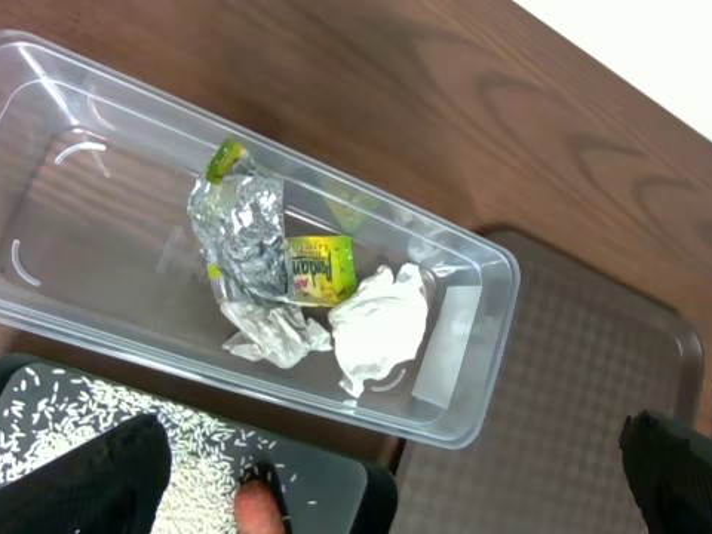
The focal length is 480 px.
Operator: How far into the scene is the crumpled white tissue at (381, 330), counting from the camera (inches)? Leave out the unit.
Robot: 13.8
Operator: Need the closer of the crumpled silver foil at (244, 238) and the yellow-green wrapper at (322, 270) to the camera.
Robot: crumpled silver foil
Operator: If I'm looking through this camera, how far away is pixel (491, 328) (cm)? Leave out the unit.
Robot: 31.6
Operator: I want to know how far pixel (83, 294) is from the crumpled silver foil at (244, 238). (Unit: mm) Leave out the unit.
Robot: 124
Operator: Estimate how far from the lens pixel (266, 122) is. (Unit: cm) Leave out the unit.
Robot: 37.6
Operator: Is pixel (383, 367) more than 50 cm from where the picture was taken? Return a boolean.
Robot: False
